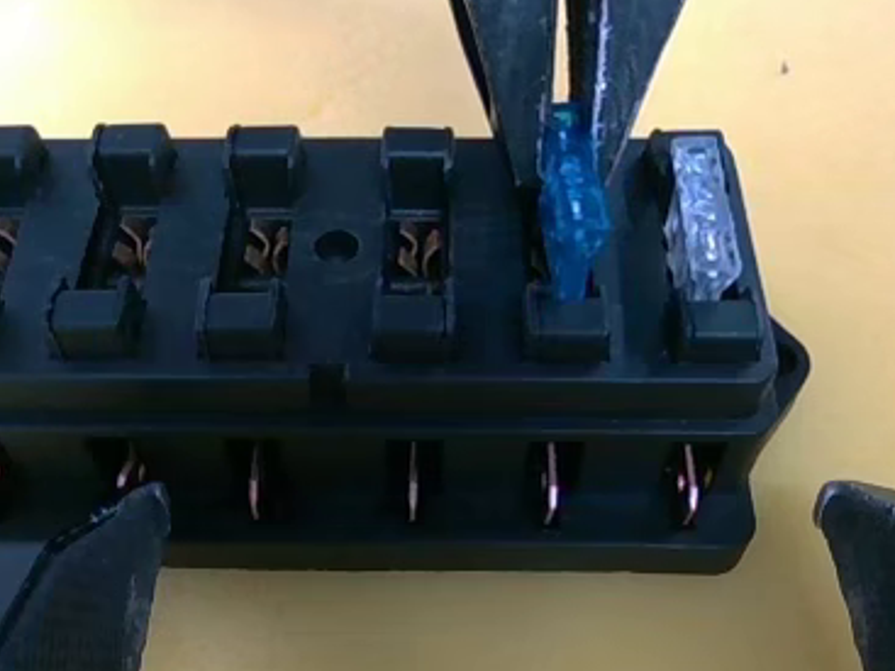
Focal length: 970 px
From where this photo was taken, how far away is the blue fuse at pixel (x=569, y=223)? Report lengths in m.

The camera is 0.091m from the blue fuse at pixel (x=569, y=223).

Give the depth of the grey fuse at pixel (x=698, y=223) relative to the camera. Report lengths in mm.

94mm from the camera.

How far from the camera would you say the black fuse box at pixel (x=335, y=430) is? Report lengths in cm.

That's 9.8cm.

